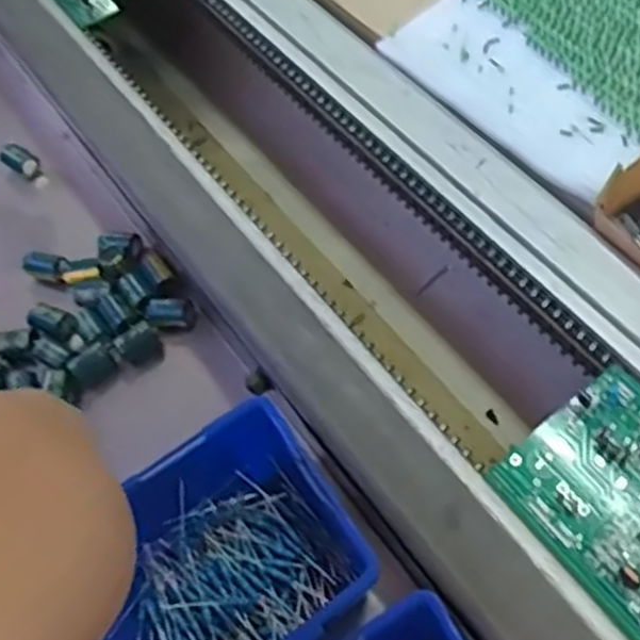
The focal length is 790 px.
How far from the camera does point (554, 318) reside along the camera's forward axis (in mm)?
442

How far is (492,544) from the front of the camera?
36.3 cm

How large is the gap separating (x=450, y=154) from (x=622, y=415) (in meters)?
0.20

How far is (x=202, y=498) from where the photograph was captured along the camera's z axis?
45.2 cm

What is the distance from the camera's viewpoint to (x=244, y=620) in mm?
416

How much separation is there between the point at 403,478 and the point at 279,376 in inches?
3.57

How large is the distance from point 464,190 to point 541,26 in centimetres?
15.8

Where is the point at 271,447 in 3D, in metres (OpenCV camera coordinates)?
(-0.025, 0.073, 0.463)

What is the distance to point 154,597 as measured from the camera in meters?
0.43

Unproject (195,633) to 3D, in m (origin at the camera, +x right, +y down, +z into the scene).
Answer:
(-0.061, 0.159, 0.421)

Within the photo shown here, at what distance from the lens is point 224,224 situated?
0.50 m

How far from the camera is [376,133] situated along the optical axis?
52.8 cm

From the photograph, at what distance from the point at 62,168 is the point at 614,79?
17.30 inches

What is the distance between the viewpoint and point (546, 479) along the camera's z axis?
1.274 feet

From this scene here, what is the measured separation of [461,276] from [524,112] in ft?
0.45

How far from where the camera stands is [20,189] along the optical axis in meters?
0.66

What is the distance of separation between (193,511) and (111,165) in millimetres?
262

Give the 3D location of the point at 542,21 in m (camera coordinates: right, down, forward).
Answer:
(0.161, -0.215, 0.546)
